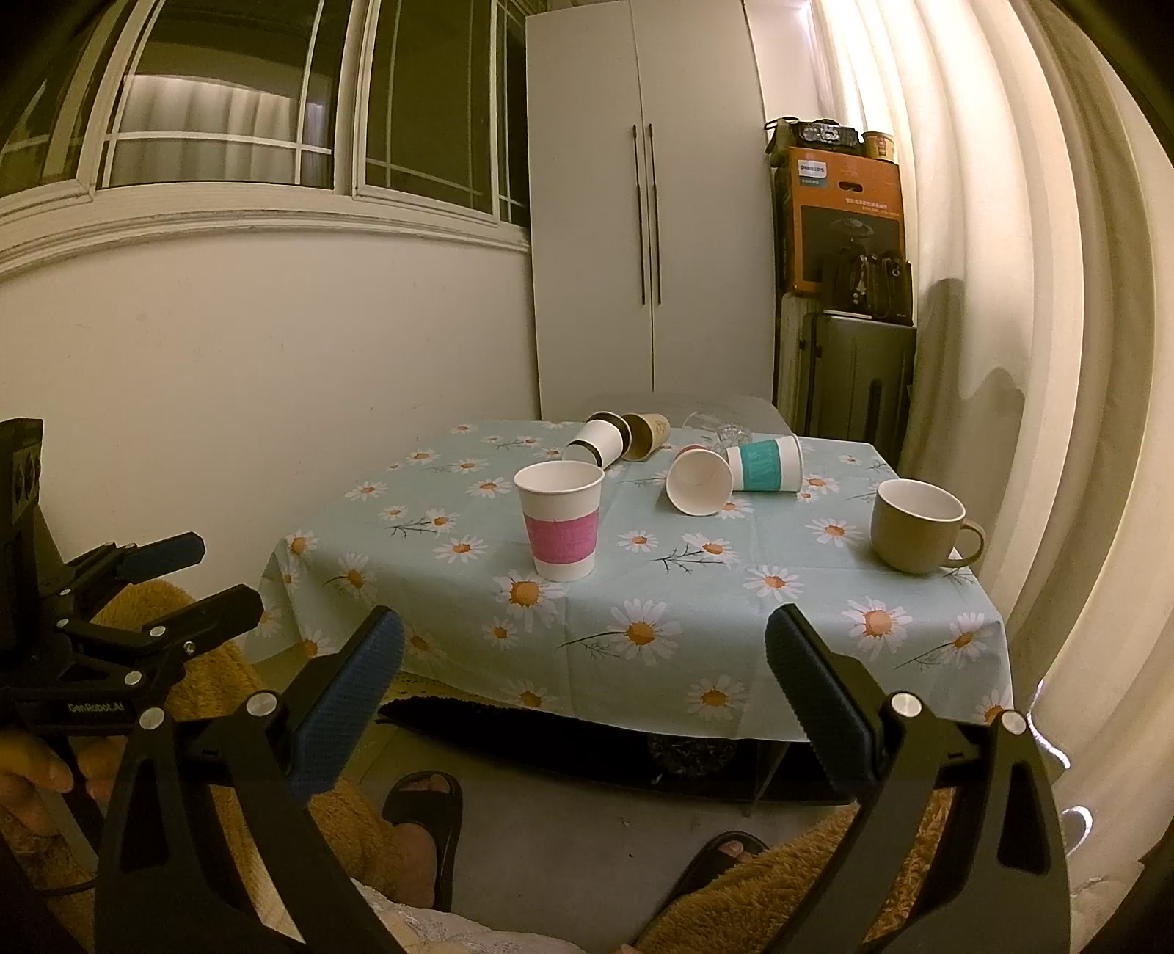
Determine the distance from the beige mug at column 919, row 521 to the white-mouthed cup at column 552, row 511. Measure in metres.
0.328 metres
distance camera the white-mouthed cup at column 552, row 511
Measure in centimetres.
36.0 centimetres
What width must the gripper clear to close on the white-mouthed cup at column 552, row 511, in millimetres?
61 millimetres
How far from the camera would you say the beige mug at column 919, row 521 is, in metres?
0.319 metres
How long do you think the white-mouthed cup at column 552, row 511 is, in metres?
0.108 metres
